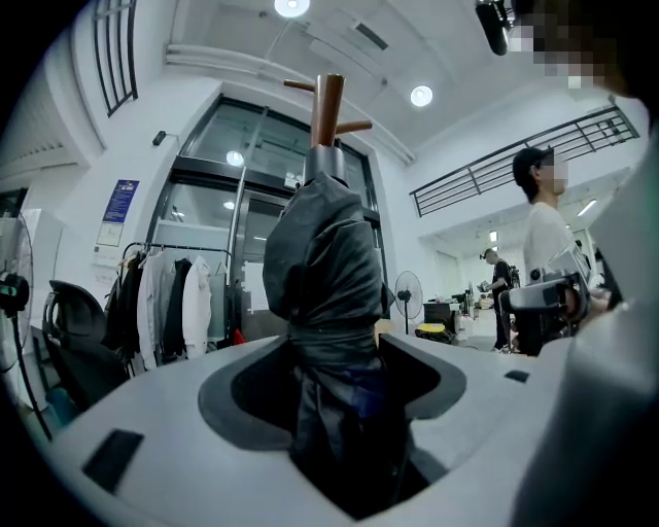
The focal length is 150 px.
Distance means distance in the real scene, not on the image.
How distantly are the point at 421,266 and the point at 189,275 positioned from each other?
398.5 cm

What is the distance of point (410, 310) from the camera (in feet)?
7.573

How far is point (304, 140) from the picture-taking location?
8.257ft

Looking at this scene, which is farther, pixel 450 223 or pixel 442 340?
pixel 450 223

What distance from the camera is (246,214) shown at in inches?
65.33

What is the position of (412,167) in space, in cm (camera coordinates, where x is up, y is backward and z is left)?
(268.7, -372.5, -230.7)

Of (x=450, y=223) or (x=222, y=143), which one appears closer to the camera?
(x=222, y=143)

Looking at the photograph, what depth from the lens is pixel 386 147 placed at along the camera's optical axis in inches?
131.97

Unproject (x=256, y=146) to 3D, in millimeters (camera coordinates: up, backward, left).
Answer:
(1770, -1934, 1139)

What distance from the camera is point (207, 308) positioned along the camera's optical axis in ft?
3.667

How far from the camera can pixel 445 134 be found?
113.44 inches

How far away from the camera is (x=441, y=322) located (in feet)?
7.360

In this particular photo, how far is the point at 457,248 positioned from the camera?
5183 mm

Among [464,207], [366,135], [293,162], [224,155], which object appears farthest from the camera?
[366,135]

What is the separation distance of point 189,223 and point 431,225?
4.393 meters

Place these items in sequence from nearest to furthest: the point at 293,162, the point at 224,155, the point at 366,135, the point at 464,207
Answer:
the point at 224,155, the point at 293,162, the point at 464,207, the point at 366,135

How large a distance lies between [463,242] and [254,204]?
6.148 meters

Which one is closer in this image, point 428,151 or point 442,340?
point 442,340

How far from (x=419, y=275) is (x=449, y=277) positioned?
2.696m

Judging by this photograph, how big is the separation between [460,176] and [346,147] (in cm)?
273.2

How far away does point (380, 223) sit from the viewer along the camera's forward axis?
3.076 meters

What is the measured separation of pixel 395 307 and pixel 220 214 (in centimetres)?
301.1

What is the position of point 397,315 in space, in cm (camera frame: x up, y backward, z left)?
(-96.2, -255.9, -118.9)
